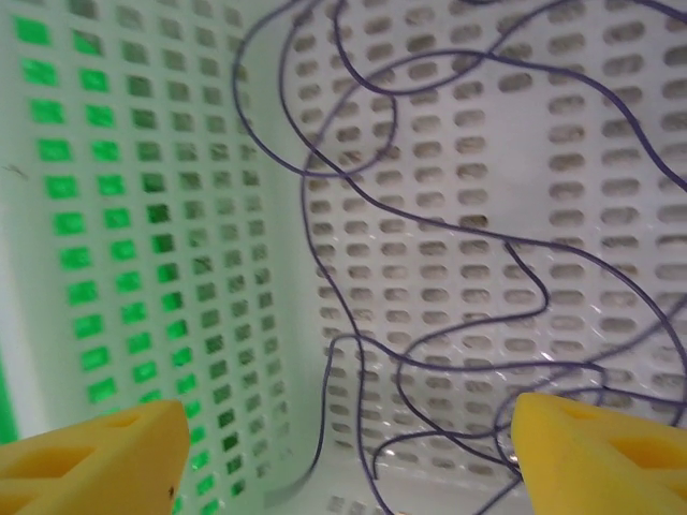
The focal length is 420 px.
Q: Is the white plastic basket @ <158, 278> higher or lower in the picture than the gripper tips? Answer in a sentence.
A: The white plastic basket @ <158, 278> is higher in the picture.
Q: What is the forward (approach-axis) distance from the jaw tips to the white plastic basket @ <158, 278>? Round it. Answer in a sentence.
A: Only counting the approach direction, the white plastic basket @ <158, 278> is forward of the fingertip plane by 2 inches.
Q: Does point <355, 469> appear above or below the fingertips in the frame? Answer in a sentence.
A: Point <355, 469> appears below the fingertips in the frame.
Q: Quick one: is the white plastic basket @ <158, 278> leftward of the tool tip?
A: Yes
